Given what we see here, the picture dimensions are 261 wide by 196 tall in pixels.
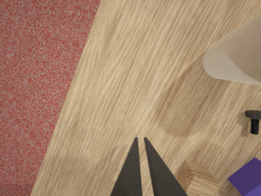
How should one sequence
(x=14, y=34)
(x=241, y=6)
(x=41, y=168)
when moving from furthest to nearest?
(x=14, y=34) → (x=41, y=168) → (x=241, y=6)

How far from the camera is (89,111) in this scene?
17.6cm

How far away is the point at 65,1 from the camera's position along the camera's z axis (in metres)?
1.024

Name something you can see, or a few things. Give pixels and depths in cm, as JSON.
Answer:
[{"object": "cup", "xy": [237, 54], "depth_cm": 9.4}, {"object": "block", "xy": [196, 180], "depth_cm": 14.9}, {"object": "bolt", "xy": [254, 120], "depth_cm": 15.2}]

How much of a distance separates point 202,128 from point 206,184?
69 mm

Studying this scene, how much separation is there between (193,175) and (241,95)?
123 mm

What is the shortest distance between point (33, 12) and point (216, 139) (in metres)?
1.558

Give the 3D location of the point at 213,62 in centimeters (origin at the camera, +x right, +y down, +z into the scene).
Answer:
(9.2, -3.9, 13.0)

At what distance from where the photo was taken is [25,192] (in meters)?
1.368

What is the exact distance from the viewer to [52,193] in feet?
0.665

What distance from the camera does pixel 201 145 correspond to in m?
0.174

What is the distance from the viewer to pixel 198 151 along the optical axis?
0.175m

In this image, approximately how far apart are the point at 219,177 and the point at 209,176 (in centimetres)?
4.1

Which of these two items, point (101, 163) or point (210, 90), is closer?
point (210, 90)

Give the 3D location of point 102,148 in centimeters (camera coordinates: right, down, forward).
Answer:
(-4.3, 7.9, 18.4)

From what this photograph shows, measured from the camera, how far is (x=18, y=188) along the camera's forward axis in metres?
1.364

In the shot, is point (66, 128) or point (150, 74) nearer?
point (150, 74)

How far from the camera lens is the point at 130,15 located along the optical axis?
0.498 ft
